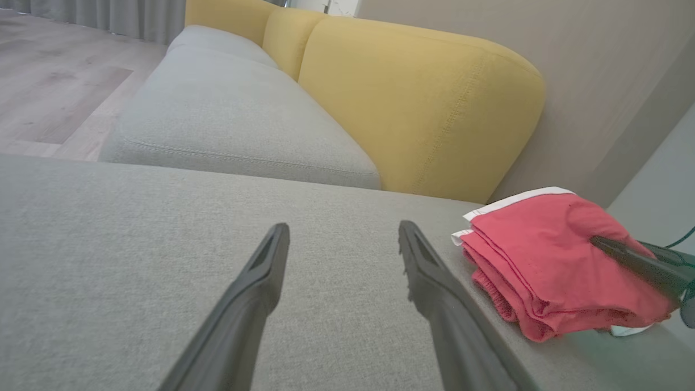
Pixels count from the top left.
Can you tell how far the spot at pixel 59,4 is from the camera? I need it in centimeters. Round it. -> 237 cm
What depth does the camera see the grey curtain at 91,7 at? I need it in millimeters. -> 2491 mm
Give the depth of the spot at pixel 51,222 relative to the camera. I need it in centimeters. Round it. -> 20 cm
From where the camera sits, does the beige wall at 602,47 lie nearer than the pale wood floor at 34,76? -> yep
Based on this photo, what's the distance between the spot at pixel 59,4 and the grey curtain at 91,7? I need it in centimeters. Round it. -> 26 cm
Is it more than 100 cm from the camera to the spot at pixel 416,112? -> nope
